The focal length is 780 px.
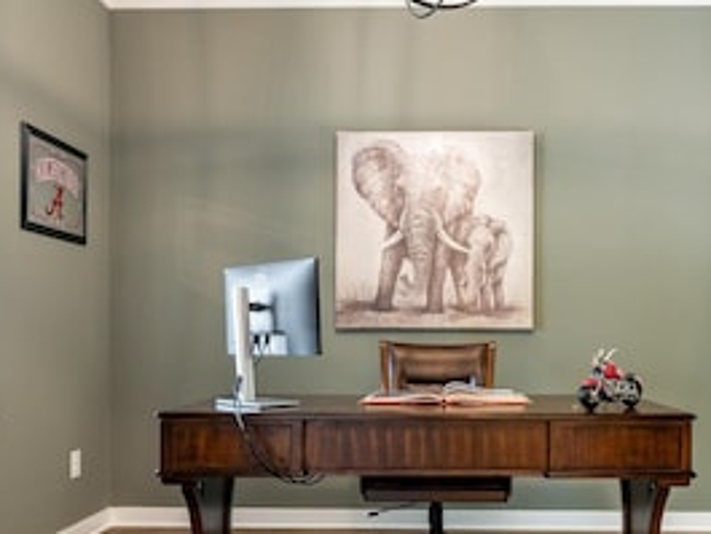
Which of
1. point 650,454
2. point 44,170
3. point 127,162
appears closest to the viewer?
point 650,454

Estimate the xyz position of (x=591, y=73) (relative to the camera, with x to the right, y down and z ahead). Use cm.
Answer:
(122, -98, 399)

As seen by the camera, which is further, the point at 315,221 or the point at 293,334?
the point at 315,221

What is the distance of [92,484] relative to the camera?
392 cm

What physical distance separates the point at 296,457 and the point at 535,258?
208 centimetres

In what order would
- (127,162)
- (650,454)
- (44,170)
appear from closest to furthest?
1. (650,454)
2. (44,170)
3. (127,162)

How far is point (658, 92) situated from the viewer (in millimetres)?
3947

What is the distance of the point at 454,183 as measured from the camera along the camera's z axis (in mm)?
3979

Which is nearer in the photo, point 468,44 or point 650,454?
point 650,454

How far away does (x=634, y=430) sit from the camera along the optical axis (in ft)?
7.10

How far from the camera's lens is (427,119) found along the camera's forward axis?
4.07 m

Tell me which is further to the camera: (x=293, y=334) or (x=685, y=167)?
(x=685, y=167)

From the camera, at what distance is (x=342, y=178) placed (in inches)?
160

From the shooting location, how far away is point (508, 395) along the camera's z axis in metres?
2.52

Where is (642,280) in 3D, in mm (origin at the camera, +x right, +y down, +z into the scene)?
(1480, 73, 3880)

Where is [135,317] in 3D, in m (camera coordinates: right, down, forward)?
(-1.11, 0.28, 4.21)

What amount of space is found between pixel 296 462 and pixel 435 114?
2317 millimetres

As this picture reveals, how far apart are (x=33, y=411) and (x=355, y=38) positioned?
2.34m

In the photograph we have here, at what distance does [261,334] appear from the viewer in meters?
2.48

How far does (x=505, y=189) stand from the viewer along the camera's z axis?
3951 millimetres

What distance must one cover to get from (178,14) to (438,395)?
107 inches

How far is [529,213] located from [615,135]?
0.61 metres

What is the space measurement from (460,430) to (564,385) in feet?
6.00
